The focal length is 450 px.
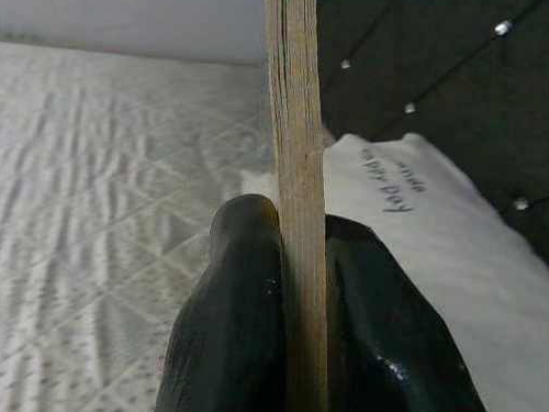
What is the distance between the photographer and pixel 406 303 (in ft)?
0.22

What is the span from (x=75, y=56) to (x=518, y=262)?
1174 mm

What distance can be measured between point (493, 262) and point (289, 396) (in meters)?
0.46

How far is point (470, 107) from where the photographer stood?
26.75 inches

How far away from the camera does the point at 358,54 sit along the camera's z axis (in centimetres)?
97.3

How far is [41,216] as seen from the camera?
65.0 cm

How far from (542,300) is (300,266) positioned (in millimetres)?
452

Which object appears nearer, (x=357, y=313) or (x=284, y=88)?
(x=357, y=313)

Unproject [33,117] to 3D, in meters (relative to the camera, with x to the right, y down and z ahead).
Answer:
(-0.487, -0.180, 0.881)

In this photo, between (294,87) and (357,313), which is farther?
(294,87)

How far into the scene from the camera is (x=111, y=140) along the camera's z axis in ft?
2.86

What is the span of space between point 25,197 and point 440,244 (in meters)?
0.60

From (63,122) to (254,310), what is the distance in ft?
3.12

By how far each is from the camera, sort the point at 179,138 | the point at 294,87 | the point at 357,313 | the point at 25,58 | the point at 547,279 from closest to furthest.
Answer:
the point at 357,313, the point at 294,87, the point at 547,279, the point at 179,138, the point at 25,58

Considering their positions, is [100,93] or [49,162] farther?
[100,93]

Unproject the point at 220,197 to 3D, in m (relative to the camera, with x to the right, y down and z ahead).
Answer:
(-0.098, -0.016, 0.793)

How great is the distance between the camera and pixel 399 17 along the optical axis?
837 millimetres

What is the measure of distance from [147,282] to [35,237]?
0.578ft

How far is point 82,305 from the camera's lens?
53.9 cm

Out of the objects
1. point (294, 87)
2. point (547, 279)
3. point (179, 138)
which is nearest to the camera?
point (294, 87)

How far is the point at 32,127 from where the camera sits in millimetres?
849

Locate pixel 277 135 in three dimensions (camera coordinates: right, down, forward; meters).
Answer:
(0.000, -0.014, 0.087)

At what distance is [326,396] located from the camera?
73 mm
